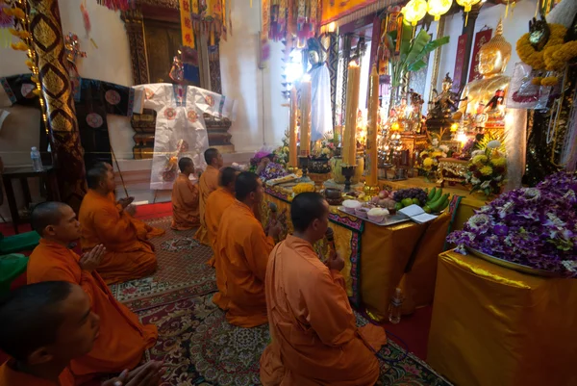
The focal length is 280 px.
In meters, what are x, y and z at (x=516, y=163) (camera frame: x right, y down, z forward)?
(1.91, -0.25, 2.37)

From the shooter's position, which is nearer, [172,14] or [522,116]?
[522,116]

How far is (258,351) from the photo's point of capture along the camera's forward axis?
87.8 inches

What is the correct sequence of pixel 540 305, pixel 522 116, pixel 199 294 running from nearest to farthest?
pixel 540 305 → pixel 522 116 → pixel 199 294

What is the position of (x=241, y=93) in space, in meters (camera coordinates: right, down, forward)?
(-1.36, -2.90, 8.30)

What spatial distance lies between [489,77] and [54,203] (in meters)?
5.13

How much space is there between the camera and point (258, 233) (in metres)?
2.36

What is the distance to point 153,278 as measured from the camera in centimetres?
343

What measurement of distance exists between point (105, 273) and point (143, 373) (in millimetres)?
2754

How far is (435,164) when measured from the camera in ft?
10.6

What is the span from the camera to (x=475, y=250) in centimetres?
172

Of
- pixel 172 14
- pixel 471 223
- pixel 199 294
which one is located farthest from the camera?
pixel 172 14

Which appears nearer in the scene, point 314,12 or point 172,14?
point 314,12

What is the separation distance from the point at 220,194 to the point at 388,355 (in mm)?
2326

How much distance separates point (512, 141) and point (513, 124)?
0.14 meters

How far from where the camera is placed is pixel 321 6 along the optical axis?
5.80 m

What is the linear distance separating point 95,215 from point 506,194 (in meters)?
3.77

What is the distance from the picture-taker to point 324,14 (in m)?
5.80

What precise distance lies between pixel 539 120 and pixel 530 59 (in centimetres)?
49

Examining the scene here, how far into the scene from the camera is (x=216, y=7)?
5496 mm

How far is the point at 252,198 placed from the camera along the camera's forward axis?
260 centimetres

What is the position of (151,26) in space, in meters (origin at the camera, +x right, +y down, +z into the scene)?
(-3.34, -4.05, 6.91)

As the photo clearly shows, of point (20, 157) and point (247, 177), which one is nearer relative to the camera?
point (247, 177)
